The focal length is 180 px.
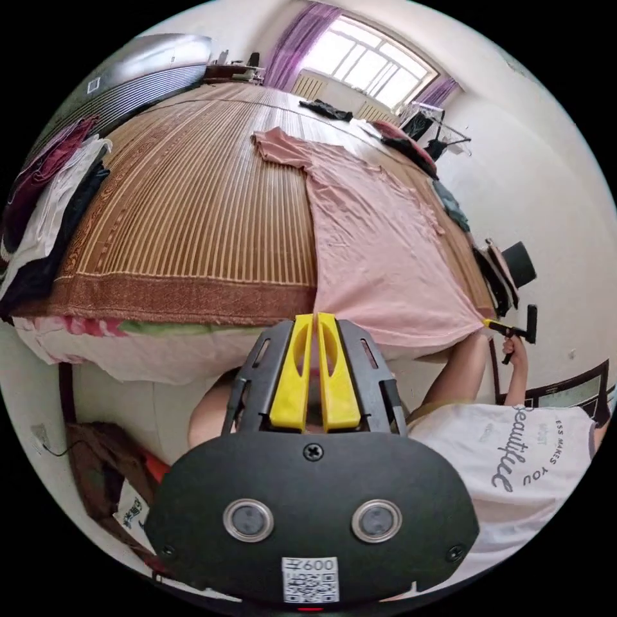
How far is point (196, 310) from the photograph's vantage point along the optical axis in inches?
8.91

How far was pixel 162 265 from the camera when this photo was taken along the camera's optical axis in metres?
0.220

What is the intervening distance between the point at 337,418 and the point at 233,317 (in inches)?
9.00

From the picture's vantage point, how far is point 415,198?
2.393ft

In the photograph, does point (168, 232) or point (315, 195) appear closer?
point (168, 232)

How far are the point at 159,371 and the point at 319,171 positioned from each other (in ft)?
2.213

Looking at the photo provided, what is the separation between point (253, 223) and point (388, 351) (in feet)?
1.316

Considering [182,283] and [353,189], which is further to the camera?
[353,189]

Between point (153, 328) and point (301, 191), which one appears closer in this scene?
point (153, 328)

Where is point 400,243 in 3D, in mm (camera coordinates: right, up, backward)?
(270, 219, -497)

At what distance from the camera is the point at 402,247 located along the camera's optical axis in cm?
49.7

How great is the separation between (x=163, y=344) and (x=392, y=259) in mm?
535

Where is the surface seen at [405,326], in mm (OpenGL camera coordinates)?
(224, -26, -405)

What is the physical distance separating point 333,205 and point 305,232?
15.9 centimetres

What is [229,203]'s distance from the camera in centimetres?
31.1

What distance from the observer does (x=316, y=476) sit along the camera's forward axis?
40 millimetres

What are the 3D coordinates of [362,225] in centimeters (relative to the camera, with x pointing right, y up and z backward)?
(13.5, 24.3, -45.1)

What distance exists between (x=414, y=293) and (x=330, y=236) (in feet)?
0.900

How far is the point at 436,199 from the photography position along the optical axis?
894mm

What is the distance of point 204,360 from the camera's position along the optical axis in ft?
0.835

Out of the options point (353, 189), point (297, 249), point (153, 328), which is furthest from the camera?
point (353, 189)

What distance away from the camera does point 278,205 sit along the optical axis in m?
0.361

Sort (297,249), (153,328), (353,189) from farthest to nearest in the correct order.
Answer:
(353,189), (297,249), (153,328)
